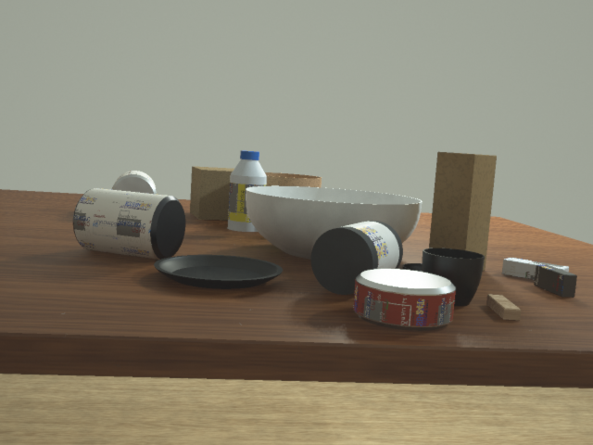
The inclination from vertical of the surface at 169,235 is 0°.
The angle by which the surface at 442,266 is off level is 87°.
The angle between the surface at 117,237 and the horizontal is 70°.
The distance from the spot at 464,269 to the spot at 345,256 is 0.112 meters.
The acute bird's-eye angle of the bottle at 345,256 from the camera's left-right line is 63°.
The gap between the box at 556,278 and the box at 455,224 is 0.074 meters.
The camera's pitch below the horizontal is 7°.
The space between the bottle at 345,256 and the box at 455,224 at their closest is 0.068 meters.
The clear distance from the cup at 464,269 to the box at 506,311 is 0.011 meters.
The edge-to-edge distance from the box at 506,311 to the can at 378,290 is 0.051 meters.
